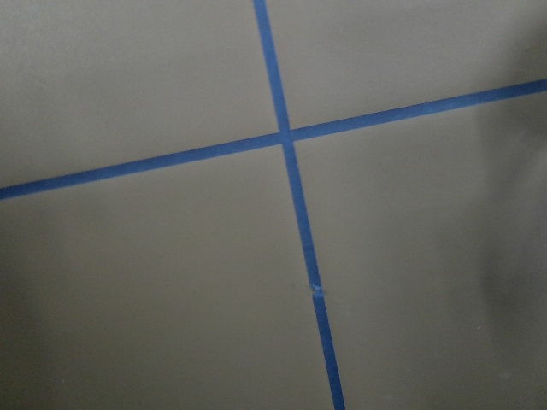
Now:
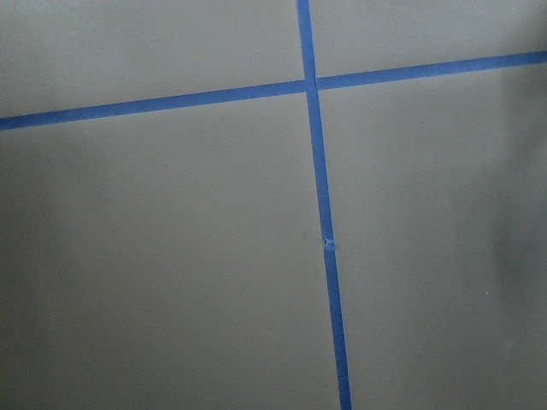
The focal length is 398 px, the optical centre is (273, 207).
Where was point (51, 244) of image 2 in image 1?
[48, 265]
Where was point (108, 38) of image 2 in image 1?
[98, 39]
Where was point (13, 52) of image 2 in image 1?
out of view
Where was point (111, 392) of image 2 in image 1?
out of view
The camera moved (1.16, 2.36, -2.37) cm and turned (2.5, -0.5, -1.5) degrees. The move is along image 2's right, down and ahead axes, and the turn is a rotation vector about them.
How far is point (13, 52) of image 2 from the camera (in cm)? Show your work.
In image 1: out of view, so can't triangulate
Estimated depth ≈ 32.7 cm
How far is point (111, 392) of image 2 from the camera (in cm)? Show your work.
In image 1: out of view, so can't triangulate
Estimated depth ≈ 36.0 cm
